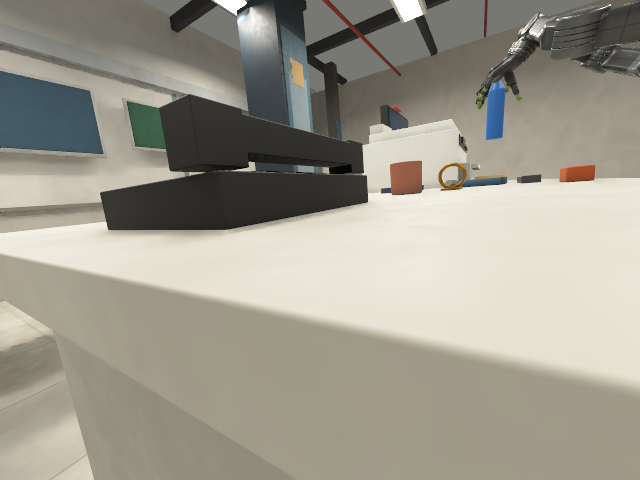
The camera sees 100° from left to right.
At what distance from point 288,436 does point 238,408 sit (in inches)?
0.74

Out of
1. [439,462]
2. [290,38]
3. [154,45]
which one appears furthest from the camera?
[154,45]

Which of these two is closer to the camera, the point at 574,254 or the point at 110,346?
the point at 574,254

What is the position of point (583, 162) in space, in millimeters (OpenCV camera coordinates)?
(4609, -1355, 4668)

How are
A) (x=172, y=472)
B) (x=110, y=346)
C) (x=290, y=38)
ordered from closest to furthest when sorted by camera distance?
1. (x=110, y=346)
2. (x=172, y=472)
3. (x=290, y=38)

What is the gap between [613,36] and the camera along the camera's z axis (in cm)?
60.3

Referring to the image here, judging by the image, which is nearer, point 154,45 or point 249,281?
point 249,281

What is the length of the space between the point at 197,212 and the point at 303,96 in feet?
12.981

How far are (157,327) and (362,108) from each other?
7246mm

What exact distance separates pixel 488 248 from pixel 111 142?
173.70 inches

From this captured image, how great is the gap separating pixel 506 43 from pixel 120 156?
6673mm

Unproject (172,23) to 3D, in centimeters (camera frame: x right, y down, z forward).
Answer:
(-217.6, -319.4, 393.7)

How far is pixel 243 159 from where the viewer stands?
0.915 ft

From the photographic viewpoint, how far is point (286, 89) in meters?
3.397

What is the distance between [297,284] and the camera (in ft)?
0.263

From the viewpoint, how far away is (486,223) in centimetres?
16.1

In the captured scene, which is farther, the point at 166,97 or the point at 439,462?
the point at 166,97

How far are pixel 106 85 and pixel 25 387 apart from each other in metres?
3.569

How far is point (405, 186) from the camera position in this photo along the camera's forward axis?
83.6 cm

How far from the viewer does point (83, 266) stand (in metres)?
0.136

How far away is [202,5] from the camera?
3.571 m

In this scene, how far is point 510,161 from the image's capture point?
5194 millimetres

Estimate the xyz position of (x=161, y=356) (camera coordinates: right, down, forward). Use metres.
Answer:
(-0.059, 0.044, 0.100)
